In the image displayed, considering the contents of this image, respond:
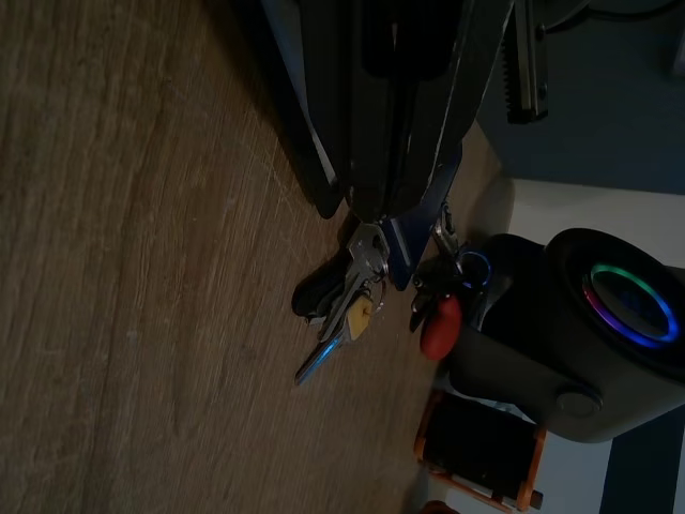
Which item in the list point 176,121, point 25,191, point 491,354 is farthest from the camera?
point 491,354

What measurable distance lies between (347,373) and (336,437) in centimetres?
3.4

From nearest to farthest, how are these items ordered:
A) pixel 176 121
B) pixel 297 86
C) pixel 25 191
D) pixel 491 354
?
1. pixel 25 191
2. pixel 176 121
3. pixel 297 86
4. pixel 491 354

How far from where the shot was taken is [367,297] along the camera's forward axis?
18.9cm

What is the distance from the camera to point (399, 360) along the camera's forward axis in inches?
10.50

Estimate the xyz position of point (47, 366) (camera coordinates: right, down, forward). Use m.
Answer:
(-0.058, 0.020, 0.085)

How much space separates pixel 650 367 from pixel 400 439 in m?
0.17

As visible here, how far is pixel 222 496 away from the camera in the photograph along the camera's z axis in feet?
0.47

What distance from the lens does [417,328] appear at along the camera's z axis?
11.16 inches

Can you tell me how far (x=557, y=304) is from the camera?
298 millimetres

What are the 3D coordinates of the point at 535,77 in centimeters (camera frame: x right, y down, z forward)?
(6.8, -6.4, 14.4)

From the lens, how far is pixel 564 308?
292 millimetres

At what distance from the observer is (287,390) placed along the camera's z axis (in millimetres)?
163

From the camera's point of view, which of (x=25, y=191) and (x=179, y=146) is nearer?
(x=25, y=191)

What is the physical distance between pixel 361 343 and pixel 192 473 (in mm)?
104

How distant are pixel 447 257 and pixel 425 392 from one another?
0.398ft

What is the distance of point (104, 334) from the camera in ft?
0.31

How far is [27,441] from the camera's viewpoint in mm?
85

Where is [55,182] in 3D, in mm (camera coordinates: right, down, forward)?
(-52, -15, 78)

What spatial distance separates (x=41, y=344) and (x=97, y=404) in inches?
0.84

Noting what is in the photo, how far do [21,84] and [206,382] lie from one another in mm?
85

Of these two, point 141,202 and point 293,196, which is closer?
point 141,202

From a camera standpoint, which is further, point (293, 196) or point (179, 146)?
point (293, 196)
